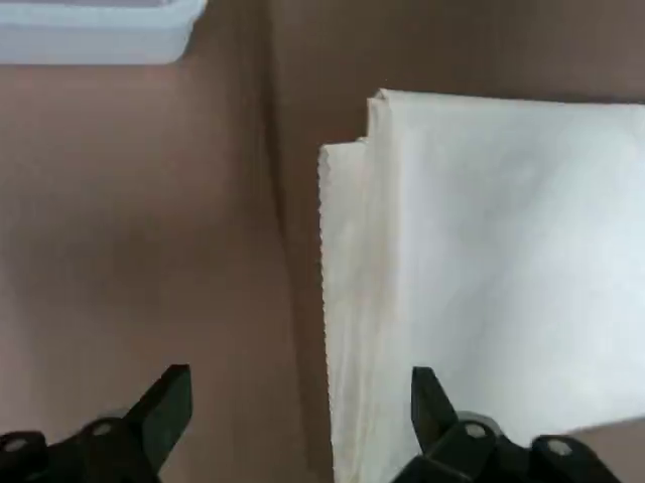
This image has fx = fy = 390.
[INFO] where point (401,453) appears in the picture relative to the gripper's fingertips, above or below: Below.
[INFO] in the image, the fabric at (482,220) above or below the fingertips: Above.
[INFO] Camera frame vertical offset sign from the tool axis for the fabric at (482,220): Up.
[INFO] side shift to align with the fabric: Right by 10.1 centimeters.
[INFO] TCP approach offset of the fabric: 8.6 centimeters.
